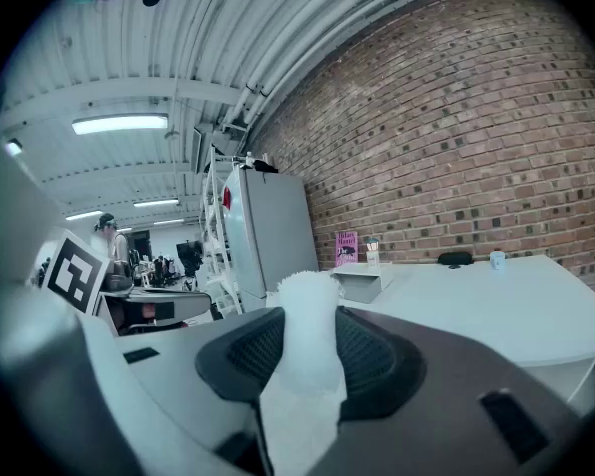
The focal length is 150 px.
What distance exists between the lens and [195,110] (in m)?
1.523

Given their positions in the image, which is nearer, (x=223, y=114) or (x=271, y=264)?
(x=271, y=264)

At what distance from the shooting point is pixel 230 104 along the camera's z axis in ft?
4.589

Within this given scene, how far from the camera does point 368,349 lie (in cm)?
6.5

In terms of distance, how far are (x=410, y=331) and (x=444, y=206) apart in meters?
0.844

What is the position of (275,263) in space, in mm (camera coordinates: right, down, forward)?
(-145, 168, 988)

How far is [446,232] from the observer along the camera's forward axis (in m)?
0.554

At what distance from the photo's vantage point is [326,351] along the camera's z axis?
0.306ft

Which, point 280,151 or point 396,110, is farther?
point 280,151

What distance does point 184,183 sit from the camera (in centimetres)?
333.3

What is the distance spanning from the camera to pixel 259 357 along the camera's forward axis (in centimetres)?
7.5

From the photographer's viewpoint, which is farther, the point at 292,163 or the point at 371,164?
the point at 292,163

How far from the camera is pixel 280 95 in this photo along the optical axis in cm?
139.0

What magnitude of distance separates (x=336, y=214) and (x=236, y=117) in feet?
5.598

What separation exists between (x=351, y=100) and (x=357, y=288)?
1199 mm

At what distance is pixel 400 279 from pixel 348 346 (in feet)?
2.184

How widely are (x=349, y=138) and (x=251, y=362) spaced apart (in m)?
1.173

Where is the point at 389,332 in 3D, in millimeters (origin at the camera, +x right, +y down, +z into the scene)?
(46, 49, 62)

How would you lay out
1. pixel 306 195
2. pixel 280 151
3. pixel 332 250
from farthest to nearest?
1. pixel 280 151
2. pixel 306 195
3. pixel 332 250

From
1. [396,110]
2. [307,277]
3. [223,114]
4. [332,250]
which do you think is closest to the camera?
[307,277]

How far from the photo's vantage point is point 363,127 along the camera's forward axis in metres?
0.789

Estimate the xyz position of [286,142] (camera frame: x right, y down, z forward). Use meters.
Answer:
(-0.125, -0.993, 1.415)

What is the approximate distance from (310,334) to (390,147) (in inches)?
38.95
